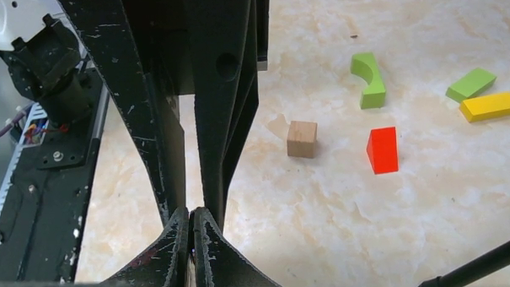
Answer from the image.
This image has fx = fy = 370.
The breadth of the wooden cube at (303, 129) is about 3.0 centimetres.
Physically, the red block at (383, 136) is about 4.8 centimetres in length.
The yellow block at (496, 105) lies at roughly 39.9 centimetres from the camera.
